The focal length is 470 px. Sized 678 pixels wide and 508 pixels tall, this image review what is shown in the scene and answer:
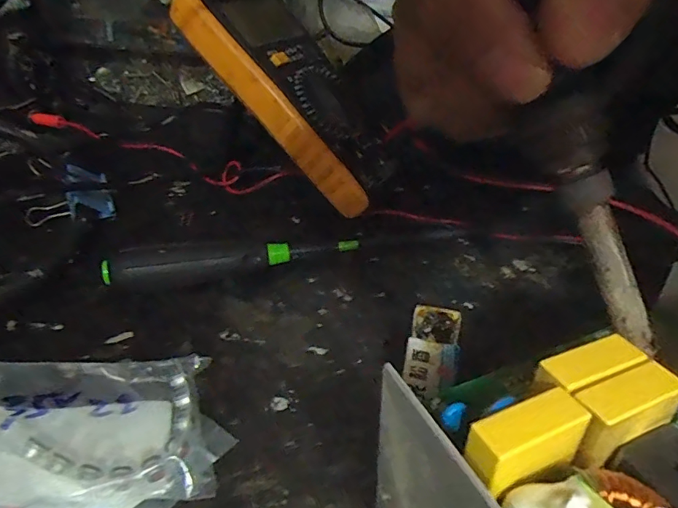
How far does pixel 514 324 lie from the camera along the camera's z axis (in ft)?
0.779

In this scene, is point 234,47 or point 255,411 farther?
point 234,47

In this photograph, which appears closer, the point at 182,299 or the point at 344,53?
the point at 182,299

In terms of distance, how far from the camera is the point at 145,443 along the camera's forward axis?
17.5 cm

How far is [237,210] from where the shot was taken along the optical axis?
31.9cm

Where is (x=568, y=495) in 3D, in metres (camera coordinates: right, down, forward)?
(0.046, 0.048, 0.097)

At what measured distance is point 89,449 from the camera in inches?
6.73

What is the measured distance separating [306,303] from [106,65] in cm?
36.4

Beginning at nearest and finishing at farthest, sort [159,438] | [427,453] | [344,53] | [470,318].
1. [427,453]
2. [159,438]
3. [470,318]
4. [344,53]

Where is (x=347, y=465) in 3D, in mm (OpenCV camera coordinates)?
(3, 80, 178)

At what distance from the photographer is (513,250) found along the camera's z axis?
282 millimetres

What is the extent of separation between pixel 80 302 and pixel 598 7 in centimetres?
25.4

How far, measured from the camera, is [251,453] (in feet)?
0.593

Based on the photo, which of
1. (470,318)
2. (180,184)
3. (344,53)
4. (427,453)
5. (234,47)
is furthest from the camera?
(344,53)

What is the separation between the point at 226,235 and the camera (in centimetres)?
31.0

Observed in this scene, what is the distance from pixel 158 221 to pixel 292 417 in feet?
0.576

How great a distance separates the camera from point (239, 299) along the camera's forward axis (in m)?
0.250

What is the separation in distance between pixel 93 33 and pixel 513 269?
419 mm

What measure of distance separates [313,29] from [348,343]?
1.131 feet

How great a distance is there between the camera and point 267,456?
18.0 cm

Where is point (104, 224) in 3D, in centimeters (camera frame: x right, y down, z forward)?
(-15.5, -1.9, 30.5)

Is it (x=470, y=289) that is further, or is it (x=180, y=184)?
(x=180, y=184)

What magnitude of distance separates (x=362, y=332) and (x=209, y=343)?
74 millimetres
